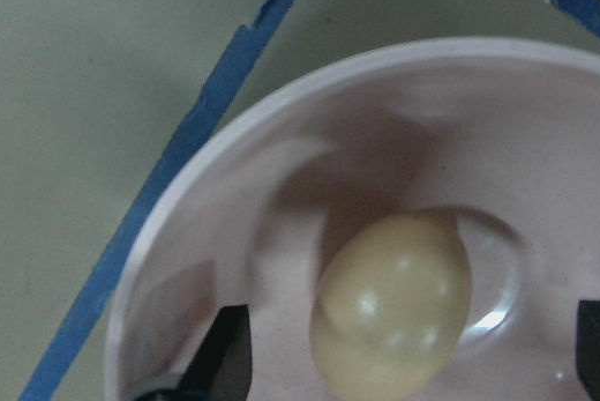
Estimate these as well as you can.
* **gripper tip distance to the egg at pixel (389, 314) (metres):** 0.019
